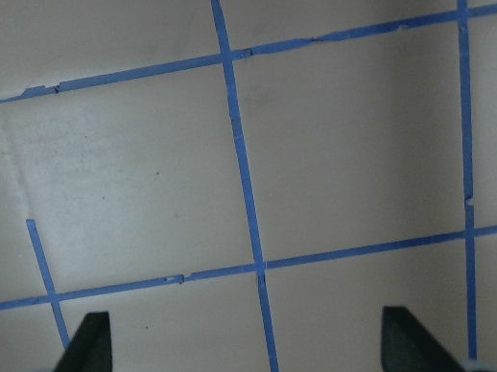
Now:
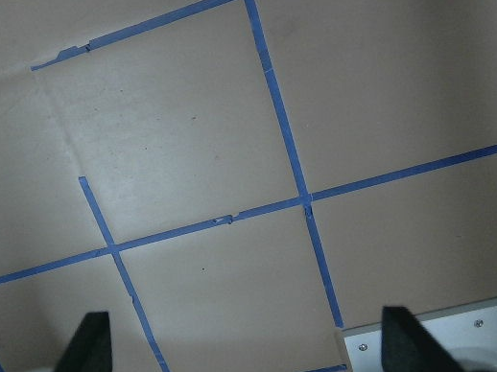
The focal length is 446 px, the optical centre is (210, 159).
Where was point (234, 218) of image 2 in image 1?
[186, 278]
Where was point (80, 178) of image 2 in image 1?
[27, 221]
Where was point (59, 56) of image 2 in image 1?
[25, 93]
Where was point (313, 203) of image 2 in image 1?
[267, 272]
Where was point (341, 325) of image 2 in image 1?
out of view
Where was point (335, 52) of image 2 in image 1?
[305, 128]
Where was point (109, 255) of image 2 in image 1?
[48, 304]
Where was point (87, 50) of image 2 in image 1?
[56, 91]
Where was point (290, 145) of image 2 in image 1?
[251, 212]
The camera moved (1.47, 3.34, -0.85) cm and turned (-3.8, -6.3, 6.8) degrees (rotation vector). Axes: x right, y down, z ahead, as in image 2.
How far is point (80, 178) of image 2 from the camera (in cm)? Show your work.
In image 1: (27, 221)
Lens distortion: small
Without the rotation = (27, 221) rotated by (3.8, 6.3, -6.8) degrees = (90, 207)
Shift in y = 207 - 178 = 29 px
Pixels from centre = 207 - 159 = 48 px
Depth = (focal length * move down - pixels from centre * move ahead) / shift = (446 * 3.34 - 48 * (-0.85)) / 29 = (1489.64 - (-40.8)) / 29 = 1530.44 / 29 = 52.8 cm
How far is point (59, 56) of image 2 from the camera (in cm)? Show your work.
In image 1: (25, 93)
Lens distortion: small
Without the rotation = (25, 93) rotated by (3.8, 6.3, -6.8) degrees = (71, 85)
Shift in y = 85 - 56 = 29 px
Pixels from centre = 85 - 159 = -74 px
Depth = (focal length * move down - pixels from centre * move ahead) / shift = (446 * 3.34 - (-74) * (-0.85)) / 29 = (1489.64 - 62.9) / 29 = 1426.74 / 29 = 49.2 cm
